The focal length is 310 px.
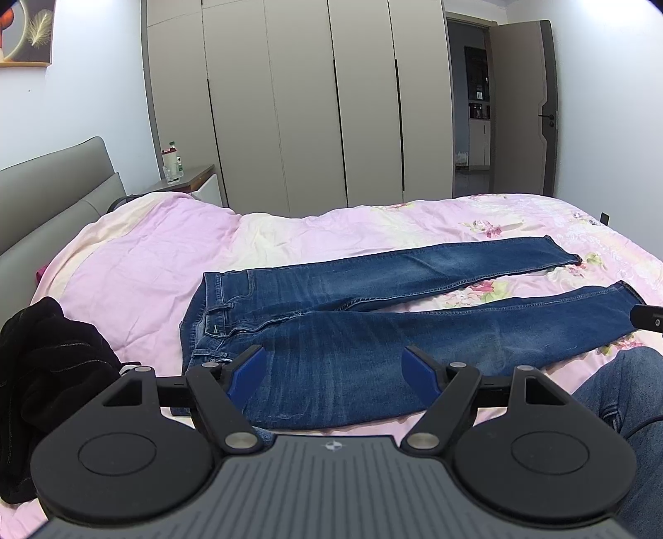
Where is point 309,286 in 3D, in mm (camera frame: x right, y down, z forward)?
(-50, 18, 679)

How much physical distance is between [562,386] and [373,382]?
0.313 metres

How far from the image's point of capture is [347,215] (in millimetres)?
1056

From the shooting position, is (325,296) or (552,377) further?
(325,296)

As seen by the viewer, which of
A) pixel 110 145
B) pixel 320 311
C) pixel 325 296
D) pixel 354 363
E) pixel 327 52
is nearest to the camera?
pixel 354 363

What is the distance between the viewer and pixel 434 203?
104.7 centimetres

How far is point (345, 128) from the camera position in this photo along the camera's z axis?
6.194 feet

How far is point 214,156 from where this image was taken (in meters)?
1.866

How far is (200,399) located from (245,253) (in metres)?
0.815

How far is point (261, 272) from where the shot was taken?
72.4 cm

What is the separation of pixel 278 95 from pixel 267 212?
81.1cm

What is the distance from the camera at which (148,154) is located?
1.639 meters

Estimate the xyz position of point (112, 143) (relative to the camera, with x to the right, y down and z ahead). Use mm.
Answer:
(-1168, -714, 1226)

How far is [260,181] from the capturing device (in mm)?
2001

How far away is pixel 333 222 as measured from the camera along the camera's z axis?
1008 mm

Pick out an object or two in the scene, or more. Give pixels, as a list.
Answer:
- black garment (46, 373)
- grey headboard (54, 183)

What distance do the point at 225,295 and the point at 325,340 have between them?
25.9cm

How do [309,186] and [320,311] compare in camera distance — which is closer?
[320,311]
